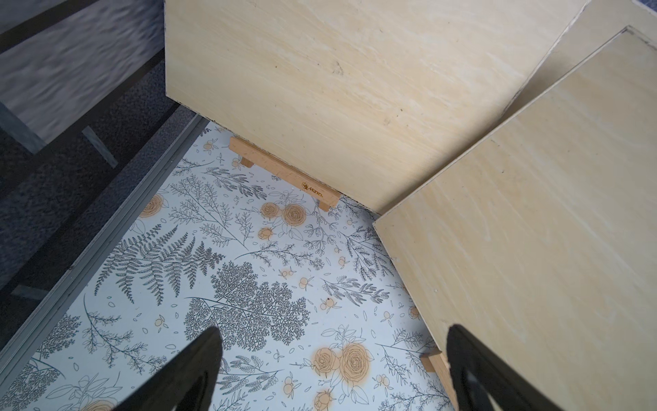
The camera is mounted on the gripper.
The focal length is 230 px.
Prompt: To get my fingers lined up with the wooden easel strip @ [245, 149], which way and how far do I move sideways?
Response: left by 135 mm

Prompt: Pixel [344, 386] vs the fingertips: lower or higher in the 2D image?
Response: lower

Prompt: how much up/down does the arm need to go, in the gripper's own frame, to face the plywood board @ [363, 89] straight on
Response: up by 78 mm

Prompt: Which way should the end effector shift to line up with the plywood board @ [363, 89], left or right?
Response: right

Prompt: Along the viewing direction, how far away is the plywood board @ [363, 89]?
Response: 290 mm

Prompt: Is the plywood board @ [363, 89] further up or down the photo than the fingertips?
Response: up

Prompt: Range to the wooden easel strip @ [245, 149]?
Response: 360 mm

